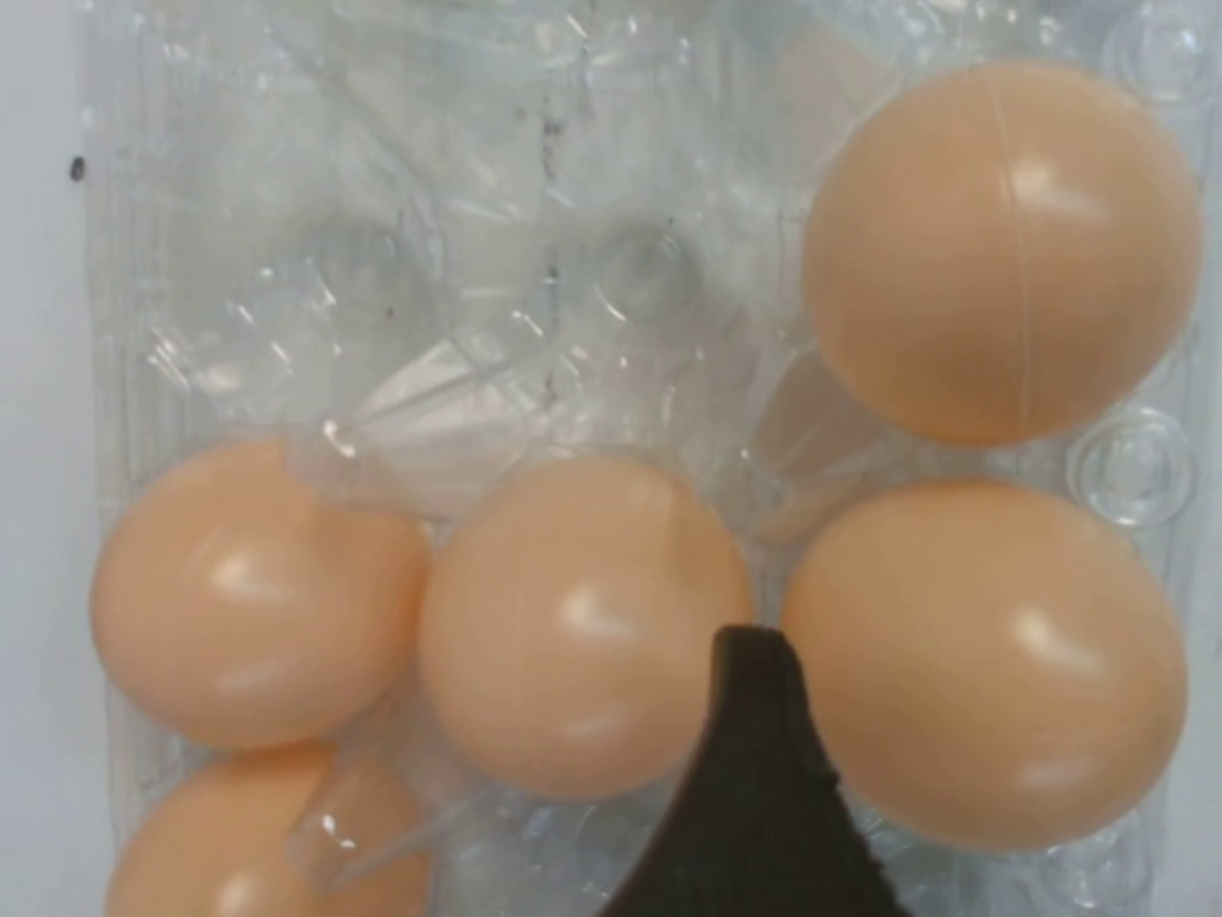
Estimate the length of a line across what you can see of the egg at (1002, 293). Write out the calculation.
Actual span: about 4.0 cm
Endpoints: (1002, 62), (1002, 442)
Span in pixels = 442 - 62 = 380 px
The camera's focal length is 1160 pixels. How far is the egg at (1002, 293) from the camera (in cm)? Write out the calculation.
Distance = focal length * actual span / span in pixels = 1160 * 4.0 / 380 = 12.2 cm
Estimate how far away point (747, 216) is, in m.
0.170
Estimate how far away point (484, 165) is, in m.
0.183
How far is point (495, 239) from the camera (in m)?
0.182
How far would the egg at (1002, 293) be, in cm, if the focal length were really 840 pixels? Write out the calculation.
Distance = focal length * actual span / span in pixels = 840 * 4.0 / 380 = 8.8 cm
